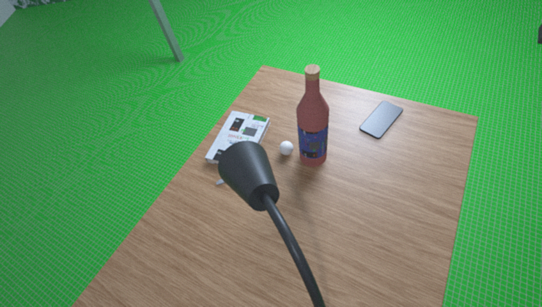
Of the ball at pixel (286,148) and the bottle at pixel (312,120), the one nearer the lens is the bottle.
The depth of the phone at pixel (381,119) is 84.7 cm.
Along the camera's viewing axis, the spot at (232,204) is 75.6 cm out.
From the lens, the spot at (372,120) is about 85.0 cm away.
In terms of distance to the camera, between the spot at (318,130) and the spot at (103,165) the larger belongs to the spot at (103,165).
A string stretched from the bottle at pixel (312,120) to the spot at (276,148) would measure 22.7 cm.
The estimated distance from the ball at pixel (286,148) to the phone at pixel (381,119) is 30.0 cm.
